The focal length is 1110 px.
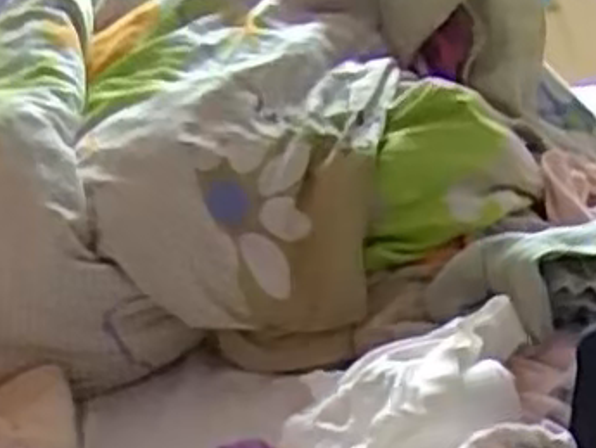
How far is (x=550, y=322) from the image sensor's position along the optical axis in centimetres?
77.2

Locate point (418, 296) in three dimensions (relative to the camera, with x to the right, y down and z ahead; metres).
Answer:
(0.092, 0.055, 0.835)

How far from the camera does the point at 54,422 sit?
753 mm

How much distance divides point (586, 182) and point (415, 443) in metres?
0.403

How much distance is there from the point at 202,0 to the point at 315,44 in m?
0.119

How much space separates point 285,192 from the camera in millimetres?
831

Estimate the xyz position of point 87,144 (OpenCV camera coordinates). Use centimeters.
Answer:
(-15.9, -6.0, 85.5)

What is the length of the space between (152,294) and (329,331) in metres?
0.137

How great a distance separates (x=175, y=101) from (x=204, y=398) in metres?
0.224

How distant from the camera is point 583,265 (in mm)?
793

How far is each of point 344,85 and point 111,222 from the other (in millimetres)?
248

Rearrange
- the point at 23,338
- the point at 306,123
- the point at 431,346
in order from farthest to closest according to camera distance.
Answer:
1. the point at 306,123
2. the point at 23,338
3. the point at 431,346

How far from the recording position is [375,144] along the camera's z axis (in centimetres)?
85.3

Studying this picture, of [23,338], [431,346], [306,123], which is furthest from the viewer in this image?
[306,123]

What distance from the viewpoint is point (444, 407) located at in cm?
66.7

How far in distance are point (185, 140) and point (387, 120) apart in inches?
6.39

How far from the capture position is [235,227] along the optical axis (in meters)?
0.818

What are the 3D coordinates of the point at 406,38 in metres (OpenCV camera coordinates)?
(0.111, -0.187, 1.130)

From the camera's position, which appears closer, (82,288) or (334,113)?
(82,288)

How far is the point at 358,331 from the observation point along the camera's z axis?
0.839 meters

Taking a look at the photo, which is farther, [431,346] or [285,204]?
[285,204]

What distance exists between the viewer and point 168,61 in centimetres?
96.6
